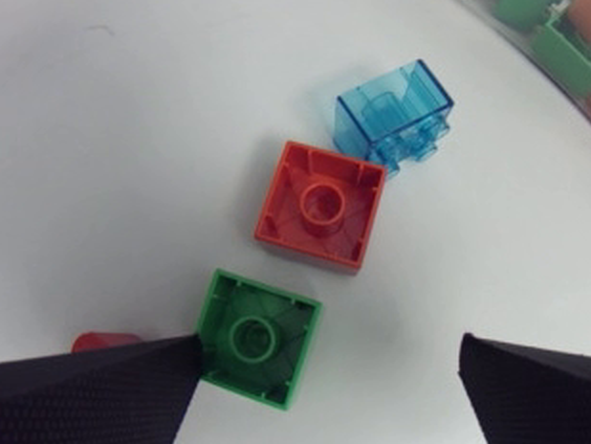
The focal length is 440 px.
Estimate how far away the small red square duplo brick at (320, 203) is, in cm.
13.7
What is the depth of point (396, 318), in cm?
14.0
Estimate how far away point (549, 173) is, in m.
0.154
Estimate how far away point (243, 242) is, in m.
0.144
